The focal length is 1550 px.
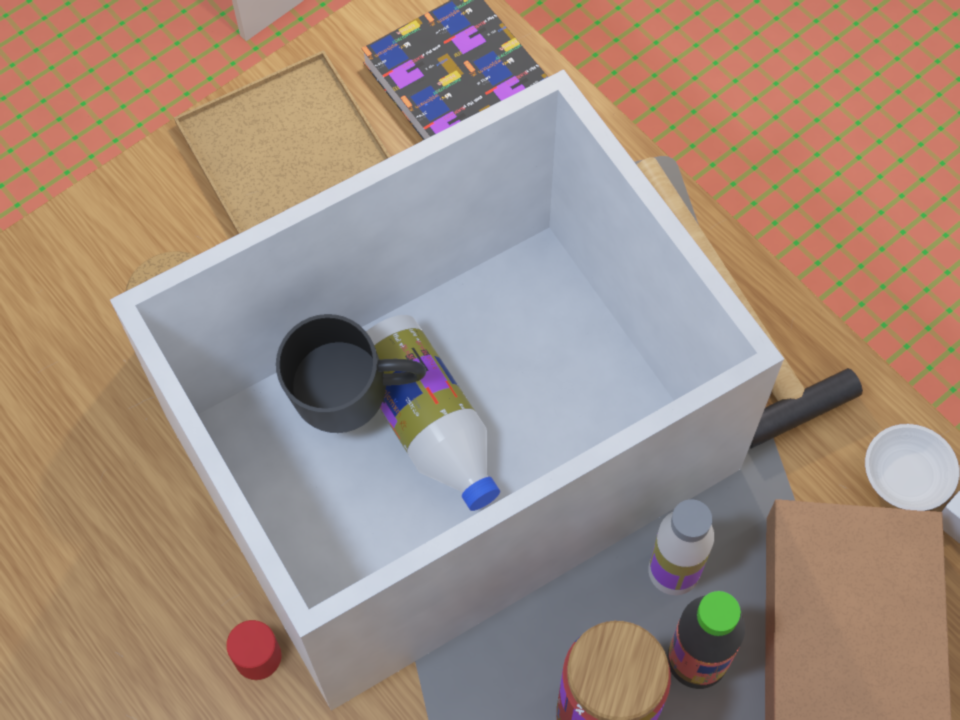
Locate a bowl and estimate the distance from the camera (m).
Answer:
(912, 467), 1.329 m

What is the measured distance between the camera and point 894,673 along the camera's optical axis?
120.6 centimetres

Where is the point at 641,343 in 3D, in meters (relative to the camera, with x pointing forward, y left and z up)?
(1.358, -0.141, 0.014)

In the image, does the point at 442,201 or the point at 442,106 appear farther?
the point at 442,106

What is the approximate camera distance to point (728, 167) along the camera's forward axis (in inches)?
85.29

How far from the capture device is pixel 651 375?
1.366m

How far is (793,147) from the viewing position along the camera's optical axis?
7.152 feet

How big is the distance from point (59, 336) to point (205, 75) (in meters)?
0.932

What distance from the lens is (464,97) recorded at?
1.469 m

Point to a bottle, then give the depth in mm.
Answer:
(682, 548), 1192 mm

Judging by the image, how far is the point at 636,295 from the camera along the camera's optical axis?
4.294ft

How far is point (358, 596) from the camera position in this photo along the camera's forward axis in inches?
41.65

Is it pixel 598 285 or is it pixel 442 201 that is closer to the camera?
pixel 442 201

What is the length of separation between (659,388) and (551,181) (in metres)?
0.204

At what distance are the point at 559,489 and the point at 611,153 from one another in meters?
0.281

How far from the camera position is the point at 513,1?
229.3 cm

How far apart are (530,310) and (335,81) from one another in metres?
0.311

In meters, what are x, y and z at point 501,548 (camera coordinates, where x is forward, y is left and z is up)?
(1.134, -0.016, -0.138)

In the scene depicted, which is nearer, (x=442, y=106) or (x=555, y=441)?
(x=555, y=441)
